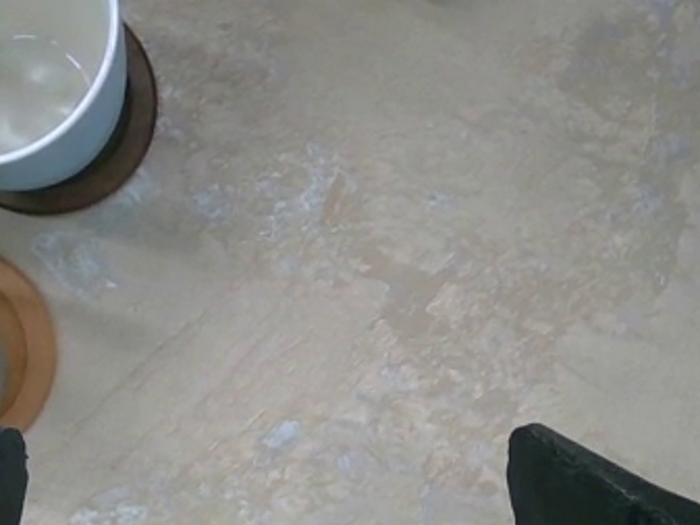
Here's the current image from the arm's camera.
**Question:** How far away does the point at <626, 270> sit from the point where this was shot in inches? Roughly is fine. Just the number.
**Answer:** 15

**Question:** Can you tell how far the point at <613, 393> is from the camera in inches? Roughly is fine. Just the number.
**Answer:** 14

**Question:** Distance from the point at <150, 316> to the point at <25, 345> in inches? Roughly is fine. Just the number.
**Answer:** 2

